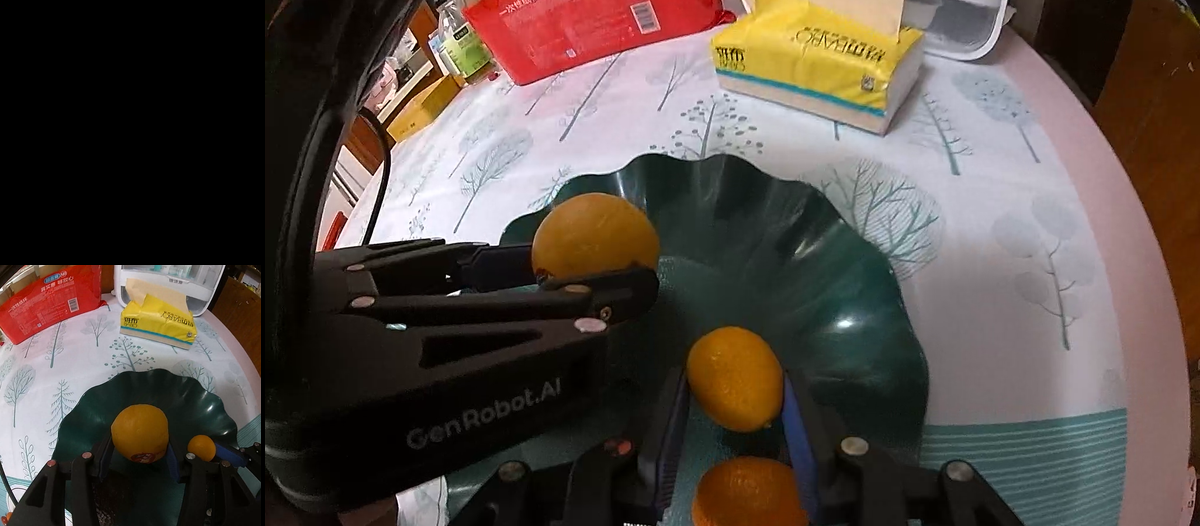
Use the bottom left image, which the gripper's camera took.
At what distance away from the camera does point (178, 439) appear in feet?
0.442

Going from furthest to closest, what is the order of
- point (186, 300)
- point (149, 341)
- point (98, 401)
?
point (186, 300), point (149, 341), point (98, 401)

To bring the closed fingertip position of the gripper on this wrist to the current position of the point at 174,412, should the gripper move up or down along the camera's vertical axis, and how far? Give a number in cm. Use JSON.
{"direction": "up", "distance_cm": 2.0}

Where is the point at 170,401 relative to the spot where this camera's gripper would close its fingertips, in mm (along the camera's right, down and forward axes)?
(43, -33, 22)

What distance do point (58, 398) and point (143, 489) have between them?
6.45 inches

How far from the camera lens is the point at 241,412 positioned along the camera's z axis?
0.524ft

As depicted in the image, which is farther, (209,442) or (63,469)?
(209,442)

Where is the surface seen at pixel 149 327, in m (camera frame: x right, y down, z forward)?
(0.031, -0.115, 0.184)

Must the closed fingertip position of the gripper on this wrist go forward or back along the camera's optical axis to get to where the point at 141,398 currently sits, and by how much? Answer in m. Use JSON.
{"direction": "forward", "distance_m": 0.019}

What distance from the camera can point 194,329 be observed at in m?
0.165

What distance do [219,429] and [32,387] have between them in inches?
11.70

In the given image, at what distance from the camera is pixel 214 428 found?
13.4 cm

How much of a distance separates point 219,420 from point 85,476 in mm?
167

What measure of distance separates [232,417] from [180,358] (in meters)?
0.140

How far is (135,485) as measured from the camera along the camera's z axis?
0.367 feet

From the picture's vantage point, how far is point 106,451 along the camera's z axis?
0.082m

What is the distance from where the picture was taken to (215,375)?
0.187 m

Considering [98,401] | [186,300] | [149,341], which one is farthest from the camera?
[186,300]

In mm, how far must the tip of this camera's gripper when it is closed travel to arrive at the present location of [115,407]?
38

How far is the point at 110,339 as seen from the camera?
20.6 centimetres

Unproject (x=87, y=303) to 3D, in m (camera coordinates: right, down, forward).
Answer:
(-0.109, -0.226, 0.226)

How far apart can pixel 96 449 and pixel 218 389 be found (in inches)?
8.11

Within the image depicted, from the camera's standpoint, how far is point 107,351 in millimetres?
193

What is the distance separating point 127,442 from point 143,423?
0.019m

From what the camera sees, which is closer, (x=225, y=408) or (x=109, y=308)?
(x=225, y=408)

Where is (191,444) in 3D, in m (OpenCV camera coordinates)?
(0.064, 0.052, 0.112)

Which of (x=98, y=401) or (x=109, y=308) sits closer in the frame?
(x=98, y=401)
